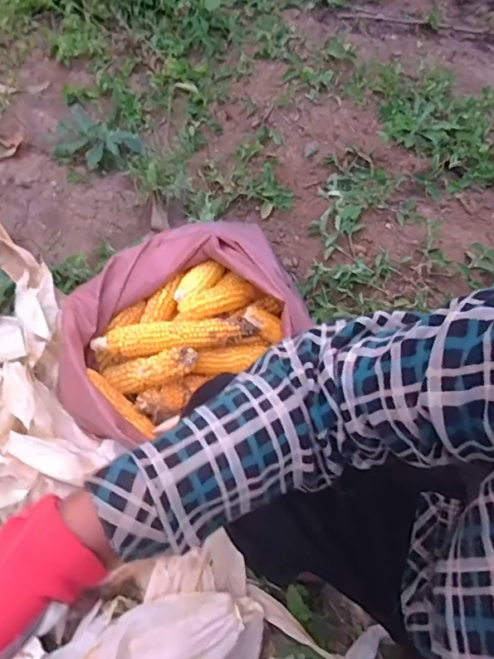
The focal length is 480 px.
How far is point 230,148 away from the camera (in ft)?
3.889

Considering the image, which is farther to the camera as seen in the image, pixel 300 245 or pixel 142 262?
pixel 300 245

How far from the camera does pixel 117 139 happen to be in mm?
1198

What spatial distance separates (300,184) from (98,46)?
853 mm

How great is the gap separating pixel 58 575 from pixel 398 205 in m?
0.948

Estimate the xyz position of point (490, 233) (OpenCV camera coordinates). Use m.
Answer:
(0.526, -0.208, 1.022)

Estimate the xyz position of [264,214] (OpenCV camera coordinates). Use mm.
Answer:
(40, -261, 1089)

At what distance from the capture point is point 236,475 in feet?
1.047

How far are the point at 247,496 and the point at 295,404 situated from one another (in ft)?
0.234

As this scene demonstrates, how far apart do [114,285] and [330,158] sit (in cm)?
60.8

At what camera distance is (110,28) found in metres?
1.501

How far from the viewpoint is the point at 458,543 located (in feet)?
1.009

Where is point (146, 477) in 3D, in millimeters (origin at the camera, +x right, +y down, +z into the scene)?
(-60, 88, 291)

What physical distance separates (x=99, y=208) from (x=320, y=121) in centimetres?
57.1

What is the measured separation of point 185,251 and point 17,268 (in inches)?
14.64

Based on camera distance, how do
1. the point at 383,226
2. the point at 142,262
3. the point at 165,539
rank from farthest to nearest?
1. the point at 383,226
2. the point at 142,262
3. the point at 165,539

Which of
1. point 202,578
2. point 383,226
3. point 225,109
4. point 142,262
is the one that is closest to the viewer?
point 202,578

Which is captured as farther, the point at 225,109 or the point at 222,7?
the point at 222,7

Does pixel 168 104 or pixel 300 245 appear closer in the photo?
pixel 300 245

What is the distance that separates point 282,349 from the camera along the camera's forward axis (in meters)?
0.380

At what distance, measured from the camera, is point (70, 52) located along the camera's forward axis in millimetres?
1466

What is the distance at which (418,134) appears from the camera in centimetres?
113.9

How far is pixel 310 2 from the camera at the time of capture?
1551mm
